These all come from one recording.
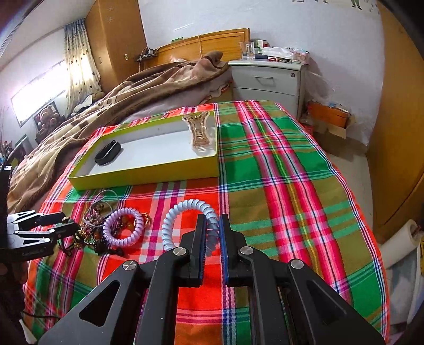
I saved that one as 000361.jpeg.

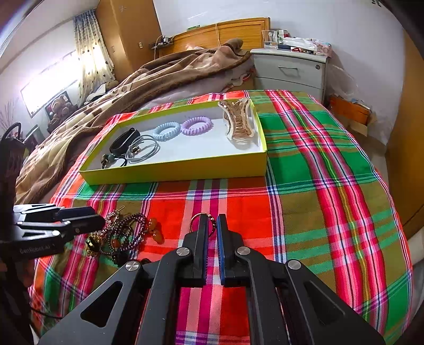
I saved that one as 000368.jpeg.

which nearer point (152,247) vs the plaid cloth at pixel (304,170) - Point (152,247).
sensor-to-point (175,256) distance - 7.1 centimeters.
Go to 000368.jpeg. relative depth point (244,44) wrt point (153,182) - 71.7 centimeters.
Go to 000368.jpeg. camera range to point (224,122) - 25.3 centimeters.
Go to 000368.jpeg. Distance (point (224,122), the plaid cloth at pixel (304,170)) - 14.7 centimeters.
